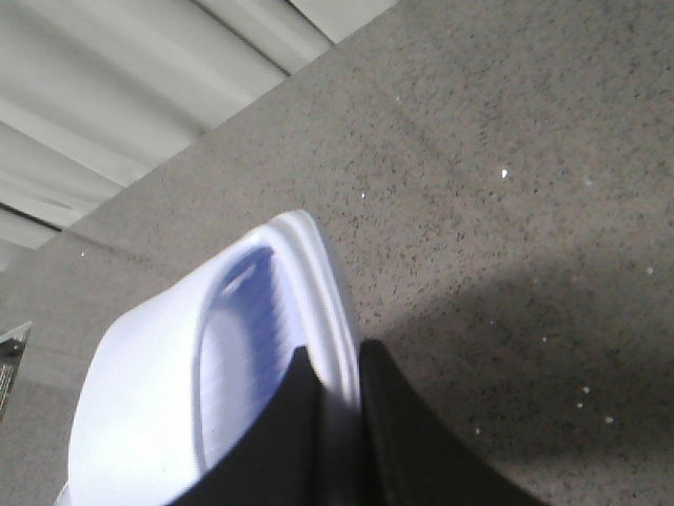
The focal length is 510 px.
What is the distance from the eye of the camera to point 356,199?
1.484ft

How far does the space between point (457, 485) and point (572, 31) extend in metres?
0.387

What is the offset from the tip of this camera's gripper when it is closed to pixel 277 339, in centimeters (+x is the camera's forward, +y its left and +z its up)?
(4.4, 2.1, 0.1)

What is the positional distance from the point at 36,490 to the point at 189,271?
33.0 cm

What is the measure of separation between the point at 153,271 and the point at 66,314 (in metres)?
0.226

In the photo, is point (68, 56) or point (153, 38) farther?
point (68, 56)

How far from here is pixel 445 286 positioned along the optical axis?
0.355m

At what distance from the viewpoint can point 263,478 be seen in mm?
67

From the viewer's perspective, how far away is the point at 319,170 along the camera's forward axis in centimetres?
50.5

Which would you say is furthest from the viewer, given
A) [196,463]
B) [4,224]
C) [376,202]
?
[4,224]

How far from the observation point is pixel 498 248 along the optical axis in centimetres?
33.9

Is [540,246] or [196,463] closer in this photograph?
[196,463]

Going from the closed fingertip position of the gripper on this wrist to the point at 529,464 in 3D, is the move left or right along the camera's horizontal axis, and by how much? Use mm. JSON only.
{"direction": "right", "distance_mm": 99}

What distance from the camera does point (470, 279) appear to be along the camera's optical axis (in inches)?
13.54

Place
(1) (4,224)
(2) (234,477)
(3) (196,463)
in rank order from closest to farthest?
(2) (234,477)
(3) (196,463)
(1) (4,224)

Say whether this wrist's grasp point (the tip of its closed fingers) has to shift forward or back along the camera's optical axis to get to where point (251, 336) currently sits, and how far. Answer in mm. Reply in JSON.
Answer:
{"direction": "forward", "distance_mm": 47}

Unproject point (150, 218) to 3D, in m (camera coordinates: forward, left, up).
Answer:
(0.720, 0.265, 0.032)

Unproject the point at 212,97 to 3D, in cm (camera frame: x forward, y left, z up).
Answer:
(67.2, 16.7, 18.7)

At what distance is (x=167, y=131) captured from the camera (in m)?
0.718

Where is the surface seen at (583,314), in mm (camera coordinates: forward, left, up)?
(287, -134, -40)

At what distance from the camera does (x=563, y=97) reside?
0.353m

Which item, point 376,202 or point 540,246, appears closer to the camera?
point 540,246

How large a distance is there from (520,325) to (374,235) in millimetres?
147

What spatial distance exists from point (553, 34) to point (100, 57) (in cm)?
53.0

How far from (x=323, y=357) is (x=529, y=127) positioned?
31.1 centimetres

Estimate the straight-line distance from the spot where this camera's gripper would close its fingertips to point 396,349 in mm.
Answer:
250

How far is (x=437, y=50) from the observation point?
0.461m
